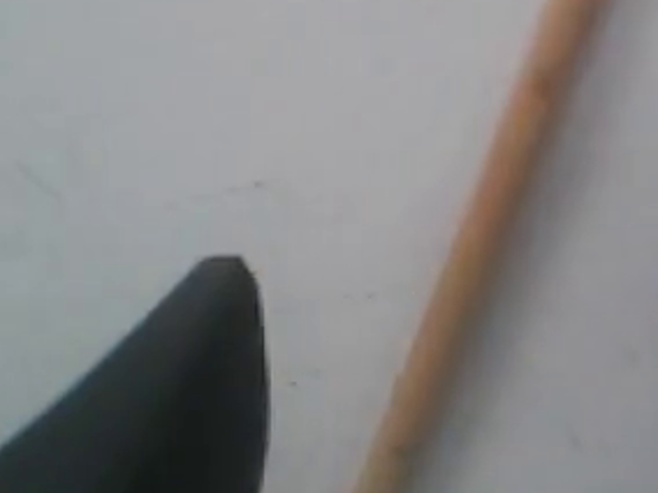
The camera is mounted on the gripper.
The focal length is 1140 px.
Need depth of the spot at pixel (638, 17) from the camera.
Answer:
around 16.4cm
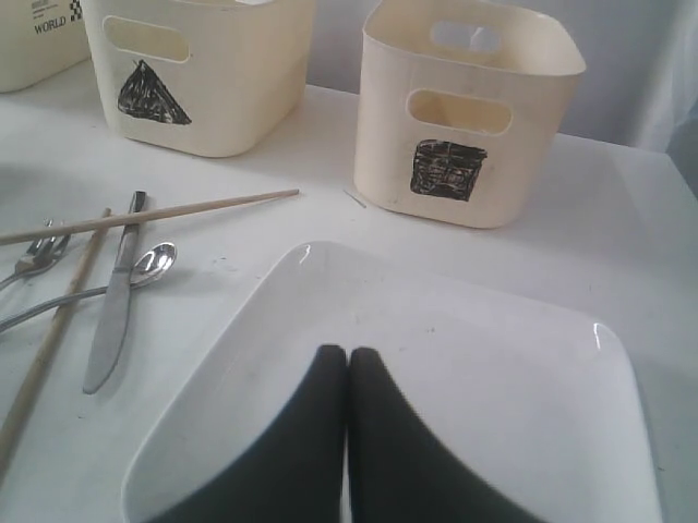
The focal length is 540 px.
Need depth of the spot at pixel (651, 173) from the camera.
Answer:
around 61.9cm
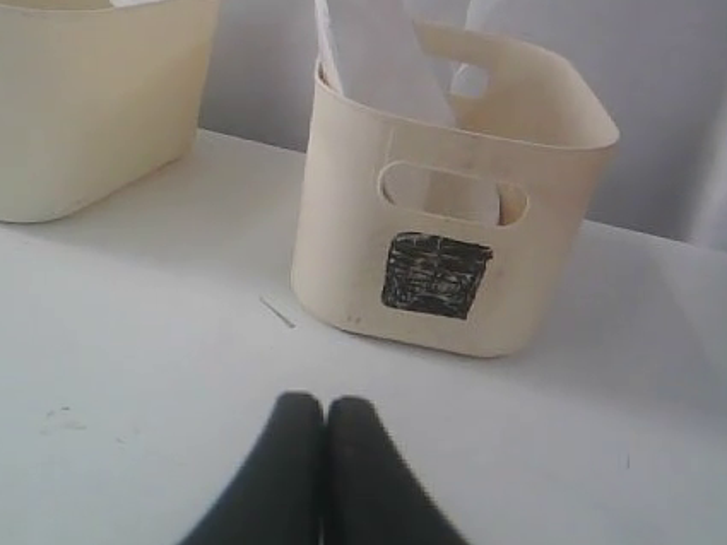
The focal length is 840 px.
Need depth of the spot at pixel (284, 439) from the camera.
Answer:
around 10.0cm
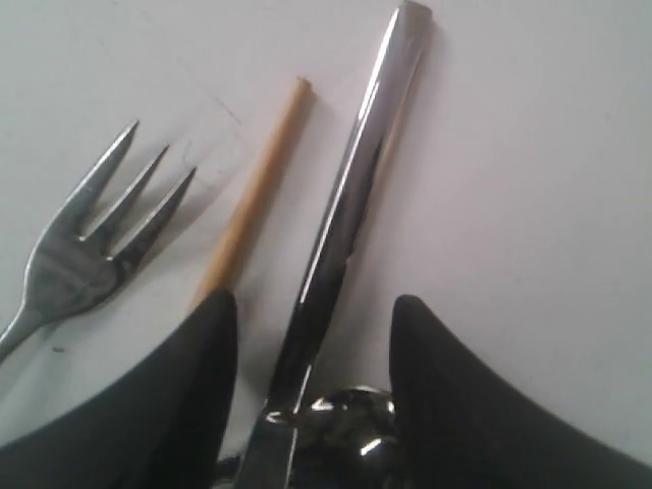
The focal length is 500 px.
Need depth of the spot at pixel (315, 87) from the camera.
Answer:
around 14.4cm
